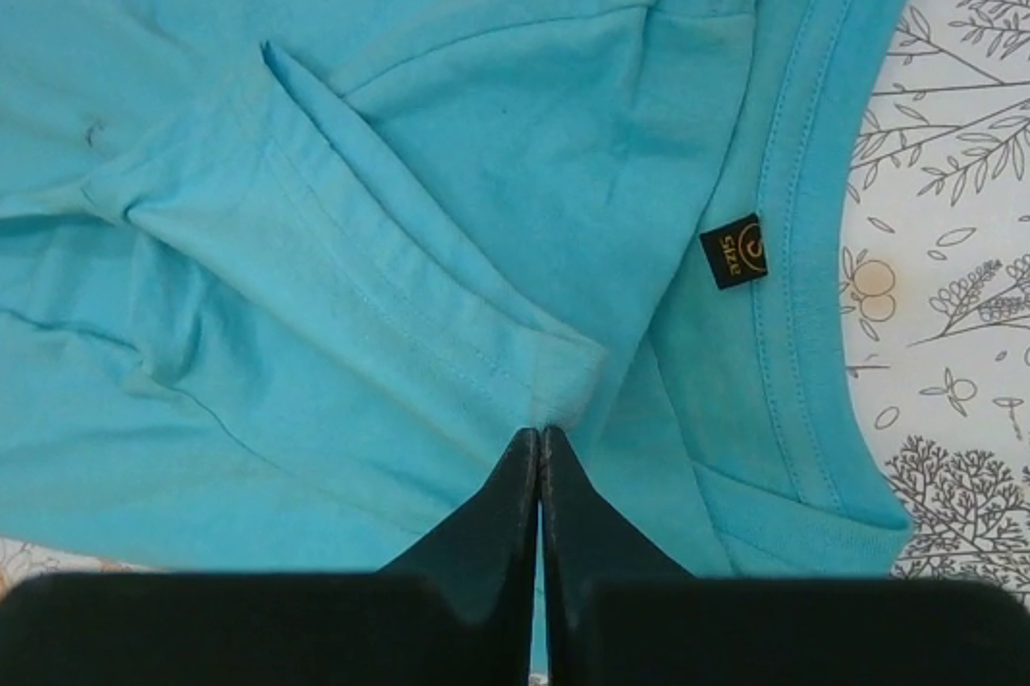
<question>Report the depth value at the teal fabric.
Options: 5.2 inches | 3.2 inches | 1.9 inches | 8.7 inches</question>
<answer>8.7 inches</answer>
<question>need width of the small black label
Options: 0.6 inches | 1.0 inches</question>
<answer>0.6 inches</answer>
<question>Measure the teal fabric at (328,205) to the small black label at (731,245), straight line.
Options: 12.8 inches | 4.5 inches | 7.6 inches</question>
<answer>4.5 inches</answer>
